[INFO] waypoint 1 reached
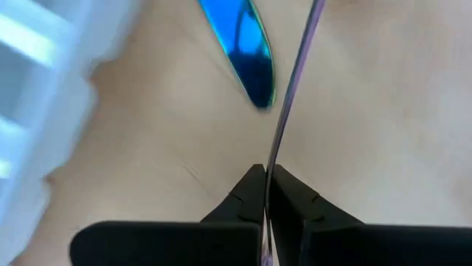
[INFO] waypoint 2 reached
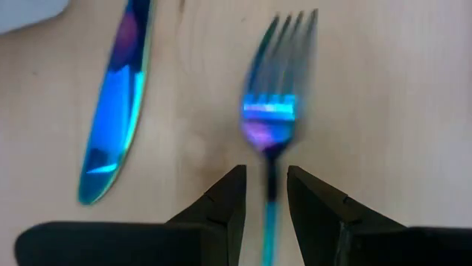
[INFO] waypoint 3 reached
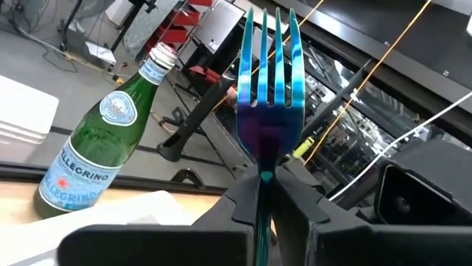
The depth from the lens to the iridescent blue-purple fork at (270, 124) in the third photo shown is 9 centimeters.
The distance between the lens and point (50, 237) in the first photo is 14 centimeters.
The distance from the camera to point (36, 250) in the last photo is 29 centimeters.
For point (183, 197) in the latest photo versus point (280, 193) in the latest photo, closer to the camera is point (280, 193) in the latest photo.
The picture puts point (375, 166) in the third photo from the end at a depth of 13 centimeters.
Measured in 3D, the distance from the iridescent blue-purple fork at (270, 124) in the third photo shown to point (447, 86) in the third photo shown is 344 centimeters.
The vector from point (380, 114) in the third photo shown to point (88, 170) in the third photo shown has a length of 359 centimeters.
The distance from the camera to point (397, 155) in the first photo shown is 13 centimeters.
